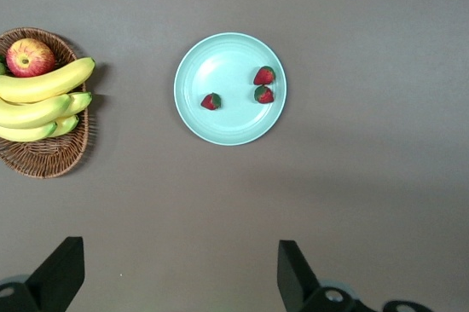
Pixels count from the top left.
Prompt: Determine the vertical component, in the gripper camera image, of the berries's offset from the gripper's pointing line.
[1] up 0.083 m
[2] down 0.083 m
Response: [1]

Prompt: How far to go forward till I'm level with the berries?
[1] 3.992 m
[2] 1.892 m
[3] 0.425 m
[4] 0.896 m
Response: [3]

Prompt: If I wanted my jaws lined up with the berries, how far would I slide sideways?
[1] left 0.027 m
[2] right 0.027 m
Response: [2]

